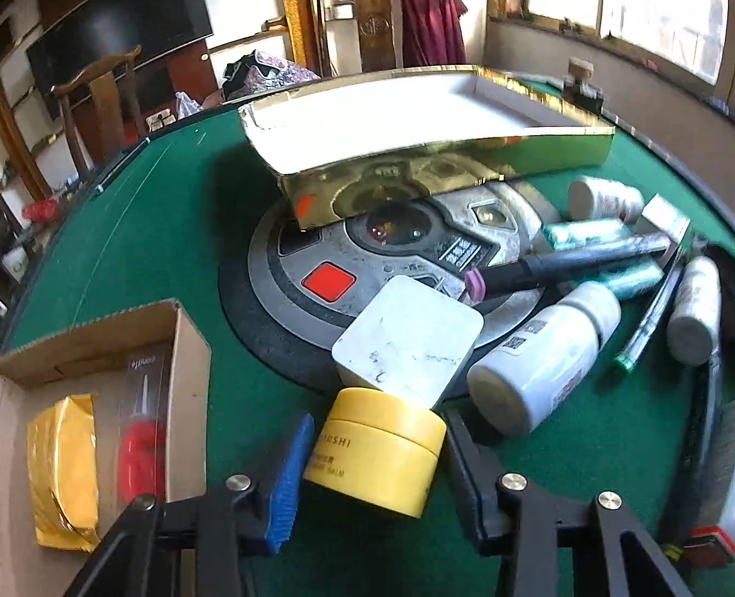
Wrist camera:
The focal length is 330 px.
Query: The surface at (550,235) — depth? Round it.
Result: 6 inches
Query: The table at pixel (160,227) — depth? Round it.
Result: 9 inches
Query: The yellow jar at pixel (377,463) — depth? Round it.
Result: 3 inches
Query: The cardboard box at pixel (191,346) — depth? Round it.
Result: 5 inches
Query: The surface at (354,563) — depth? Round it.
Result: 4 inches
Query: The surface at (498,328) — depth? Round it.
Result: 6 inches
